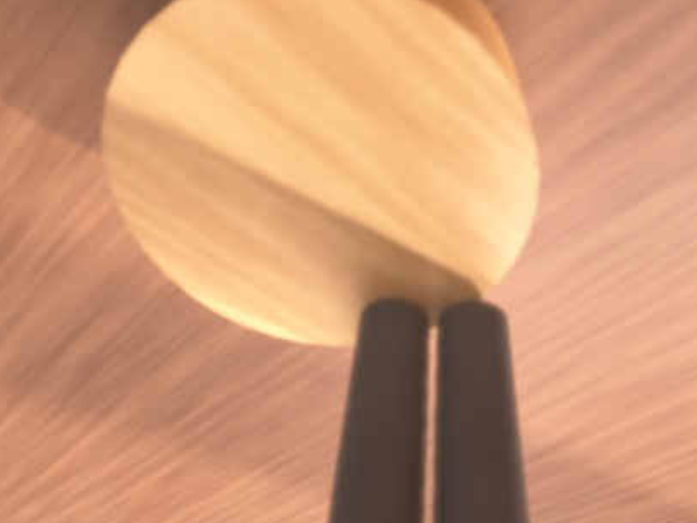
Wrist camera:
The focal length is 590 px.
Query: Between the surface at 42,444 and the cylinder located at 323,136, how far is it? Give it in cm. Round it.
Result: 14 centimetres
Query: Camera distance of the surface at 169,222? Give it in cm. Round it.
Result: 8 centimetres
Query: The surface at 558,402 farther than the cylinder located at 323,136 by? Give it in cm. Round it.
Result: 6 centimetres
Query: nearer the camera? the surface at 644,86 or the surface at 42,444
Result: The surface at 644,86
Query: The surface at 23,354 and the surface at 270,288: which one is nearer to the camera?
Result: The surface at 270,288
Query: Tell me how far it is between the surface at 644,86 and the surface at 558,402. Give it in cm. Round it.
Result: 8 centimetres
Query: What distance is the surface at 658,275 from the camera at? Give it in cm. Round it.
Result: 11 centimetres
